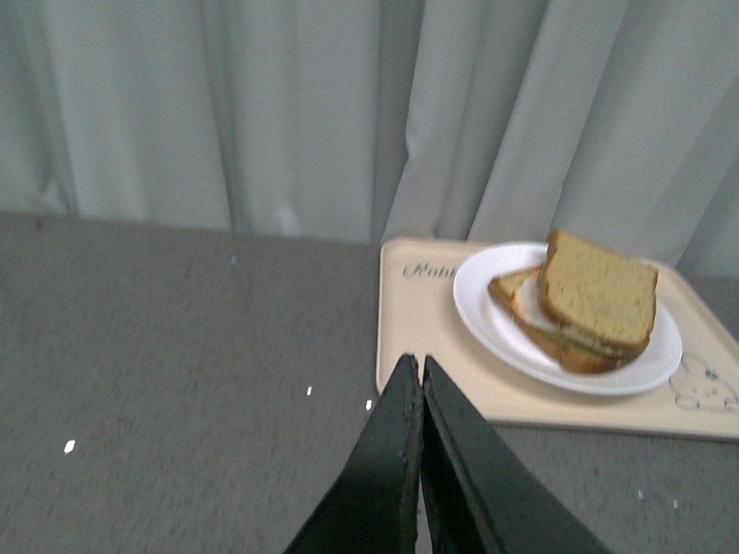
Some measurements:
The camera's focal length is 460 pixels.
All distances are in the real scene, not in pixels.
Prompt: Distance of the point at (x=581, y=231) relative to the point at (x=233, y=342)? No need to be exact. Say it as you would aloud.
Response: four hundred thirty-eight millimetres

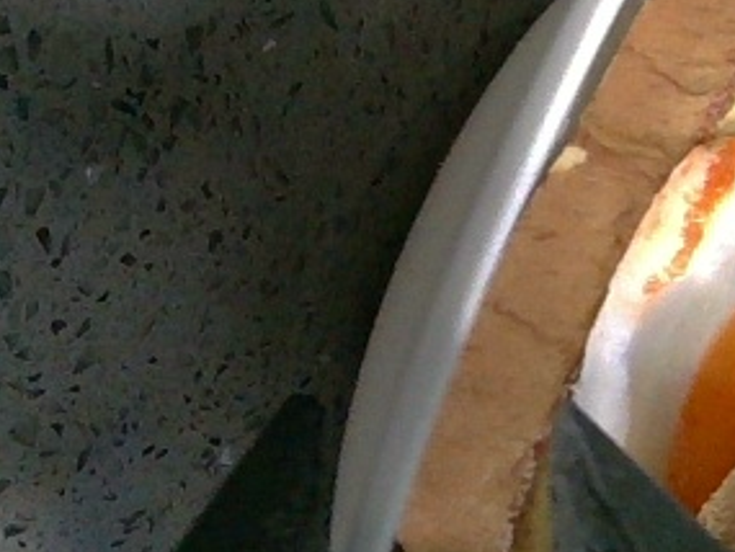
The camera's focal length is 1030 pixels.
Prompt: Distance of the point at (x=390, y=174) relative to the point at (x=635, y=383)? No need to be exact. Say it as you would aloud.
Response: forty-two millimetres

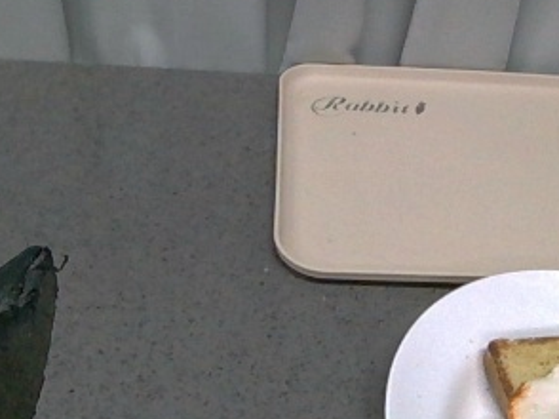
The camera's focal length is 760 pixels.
Prompt: Distance of the point at (x=42, y=242) relative to the point at (x=411, y=44)? No need to be exact. Say it as you would aloud.
Response: three hundred sixty-four millimetres

